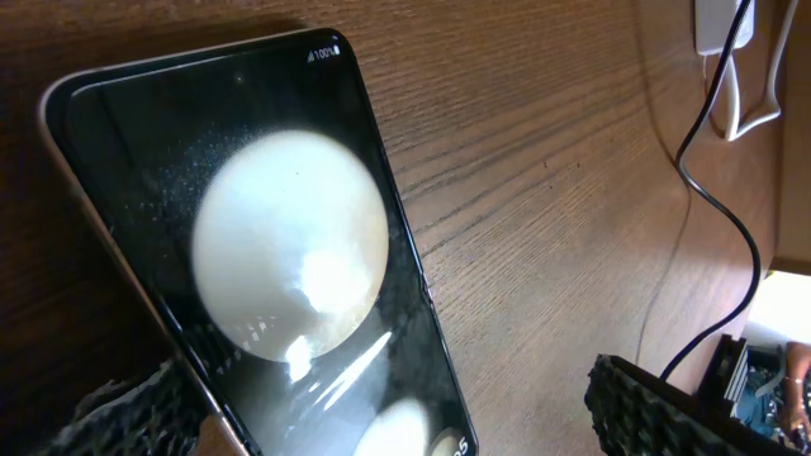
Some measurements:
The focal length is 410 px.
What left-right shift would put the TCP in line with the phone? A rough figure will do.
left 36 mm
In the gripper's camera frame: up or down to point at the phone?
up
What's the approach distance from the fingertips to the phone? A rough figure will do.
approximately 8 mm
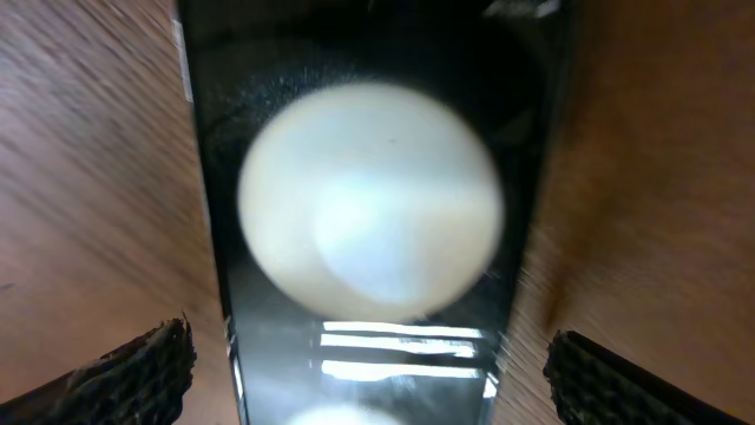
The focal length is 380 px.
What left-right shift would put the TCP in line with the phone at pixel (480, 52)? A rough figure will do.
right 21 mm
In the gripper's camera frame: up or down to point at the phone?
up
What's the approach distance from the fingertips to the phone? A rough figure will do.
approximately 9 mm
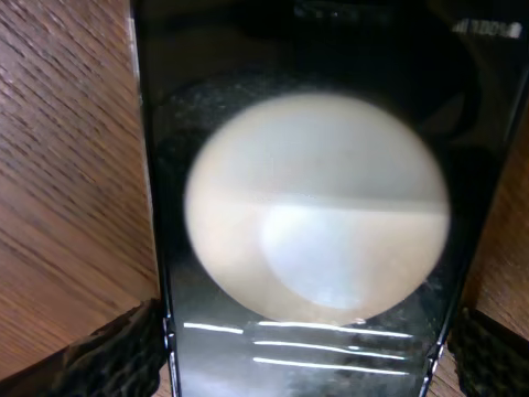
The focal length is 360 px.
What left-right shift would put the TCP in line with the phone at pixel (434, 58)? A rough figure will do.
right 23 mm
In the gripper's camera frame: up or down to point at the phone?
up
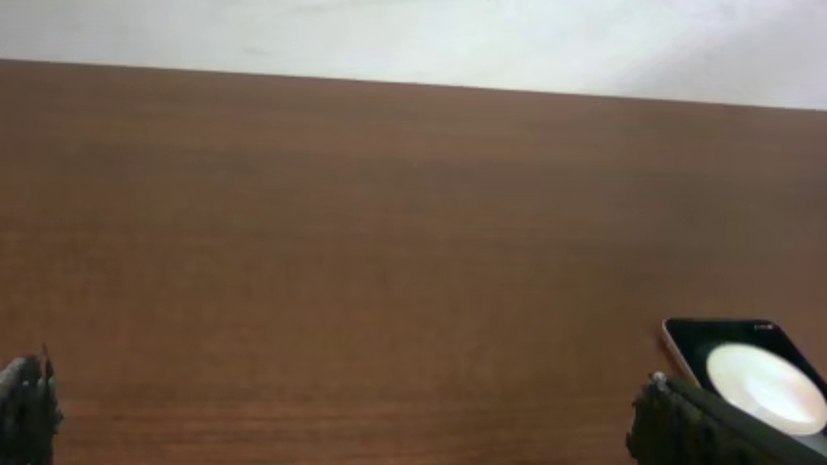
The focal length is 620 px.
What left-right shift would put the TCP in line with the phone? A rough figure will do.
right 209 mm
